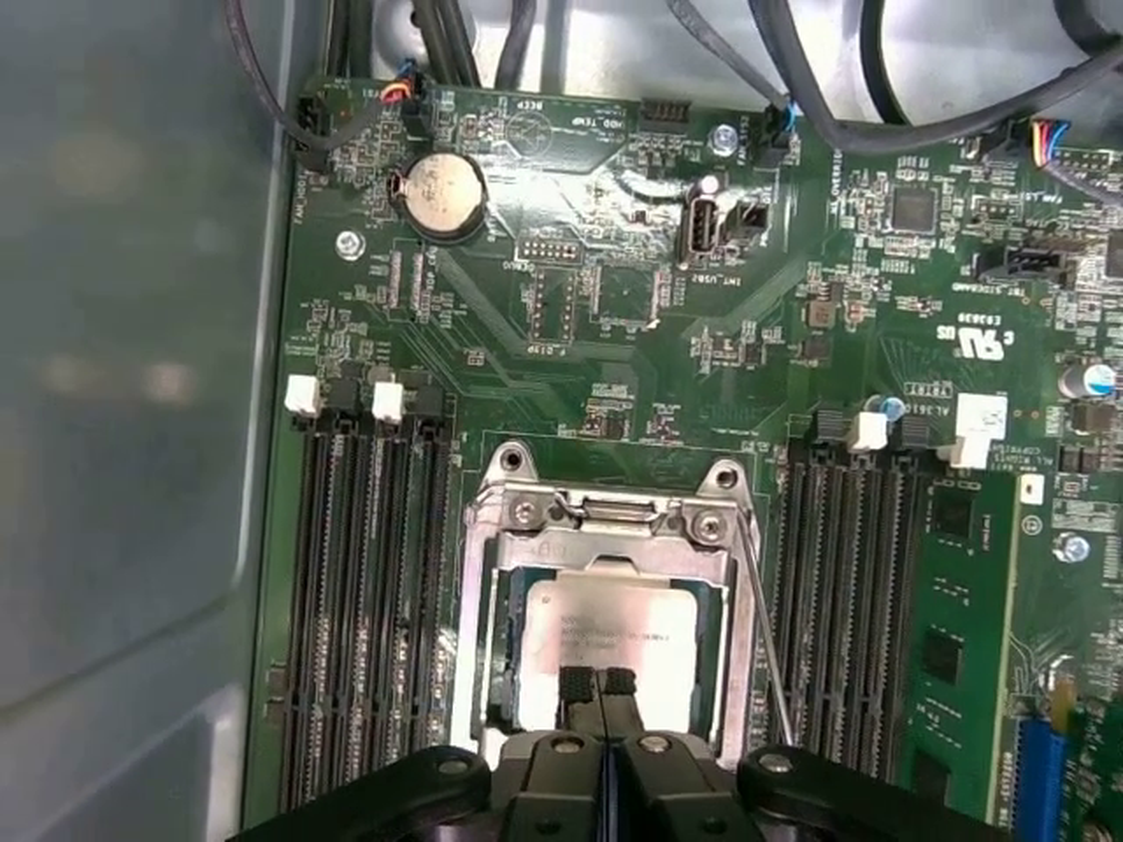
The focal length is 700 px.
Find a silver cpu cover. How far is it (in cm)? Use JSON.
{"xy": [615, 544], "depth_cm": 17.4}
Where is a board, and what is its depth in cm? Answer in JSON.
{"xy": [567, 334], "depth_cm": 18.1}
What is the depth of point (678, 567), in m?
0.174
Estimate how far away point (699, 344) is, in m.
0.181
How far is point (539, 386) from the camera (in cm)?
18.1
